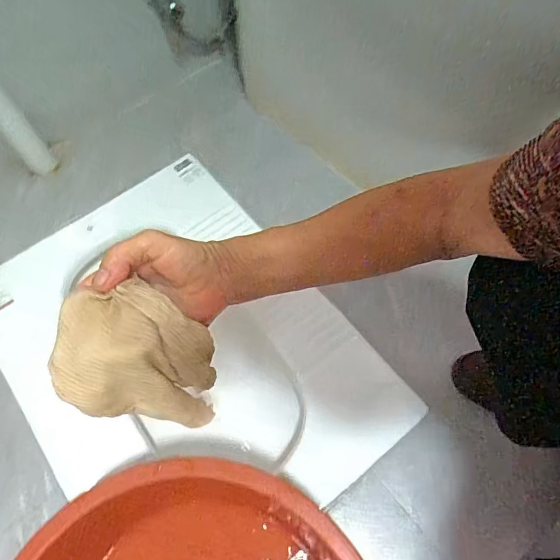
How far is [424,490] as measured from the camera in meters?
0.537

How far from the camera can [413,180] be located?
34.5 centimetres

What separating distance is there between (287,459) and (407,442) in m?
0.157

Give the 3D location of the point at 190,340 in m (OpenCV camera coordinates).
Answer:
(-0.063, 0.043, 0.298)

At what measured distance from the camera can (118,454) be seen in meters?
0.544

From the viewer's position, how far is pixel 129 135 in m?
0.834

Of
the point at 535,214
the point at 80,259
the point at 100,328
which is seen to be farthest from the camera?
the point at 80,259

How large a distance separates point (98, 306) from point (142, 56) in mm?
643

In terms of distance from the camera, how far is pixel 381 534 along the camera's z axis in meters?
0.516

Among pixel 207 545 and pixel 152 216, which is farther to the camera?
pixel 152 216

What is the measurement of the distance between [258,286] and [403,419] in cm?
33.9

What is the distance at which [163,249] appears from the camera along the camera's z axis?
0.303 meters

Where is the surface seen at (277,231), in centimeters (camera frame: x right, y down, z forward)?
(-0.2, -3.8, 34.3)

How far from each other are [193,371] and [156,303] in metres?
0.059

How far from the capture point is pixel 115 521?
0.477m

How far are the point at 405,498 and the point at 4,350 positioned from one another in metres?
0.585

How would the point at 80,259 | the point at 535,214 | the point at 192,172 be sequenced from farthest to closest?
the point at 192,172
the point at 80,259
the point at 535,214

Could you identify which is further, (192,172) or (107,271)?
(192,172)

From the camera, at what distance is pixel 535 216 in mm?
256

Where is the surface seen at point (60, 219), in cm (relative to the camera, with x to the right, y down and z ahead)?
(-40.3, -11.2, 77.5)

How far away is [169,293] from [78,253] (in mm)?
426

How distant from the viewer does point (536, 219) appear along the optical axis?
0.256 meters
